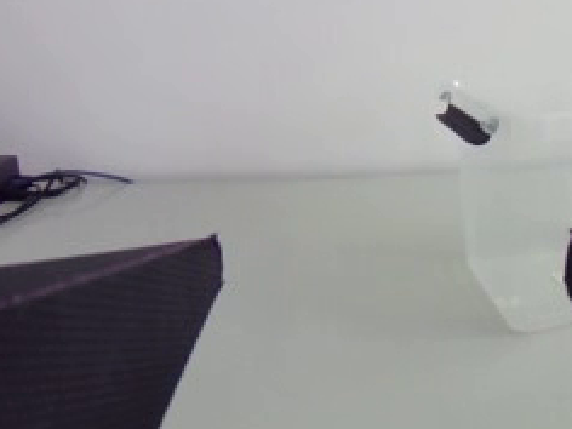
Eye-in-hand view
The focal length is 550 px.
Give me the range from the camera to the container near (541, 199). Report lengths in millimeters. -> 362 millimeters
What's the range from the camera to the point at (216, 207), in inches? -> 28.8 inches
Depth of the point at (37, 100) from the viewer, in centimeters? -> 83.5 centimeters
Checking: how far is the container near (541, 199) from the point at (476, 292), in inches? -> 5.2 inches
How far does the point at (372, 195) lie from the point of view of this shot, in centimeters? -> 72.2 centimeters
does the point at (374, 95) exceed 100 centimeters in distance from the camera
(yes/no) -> no
